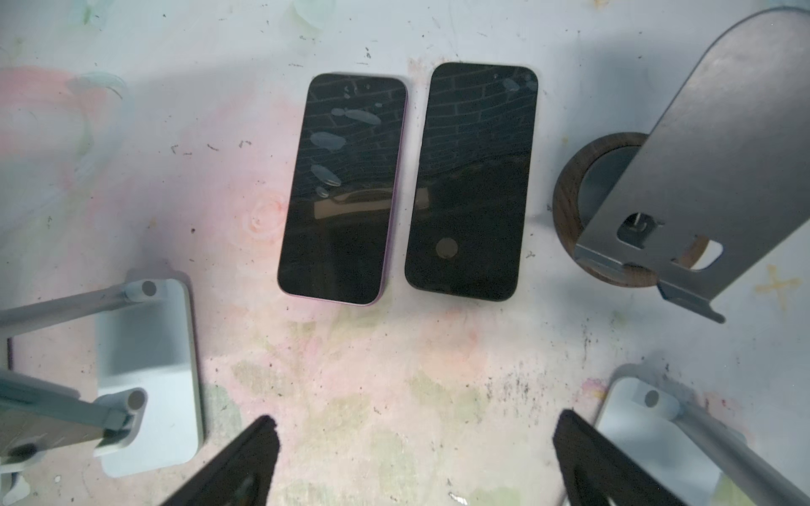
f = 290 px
<question>In this wrist-camera shot, is the purple phone near (346, 188) to the right or the left of the black phone near (473, 184)?</question>
<answer>Left.</answer>
<question>Is the purple phone near (346, 188) too wide to be grasped by fingers that can open only to 2 in?</question>
<answer>Yes.</answer>
<question>Please say whether the black phone near (473, 184) is too wide for gripper fingers that open to 2.2 in.</question>
<answer>Yes.</answer>
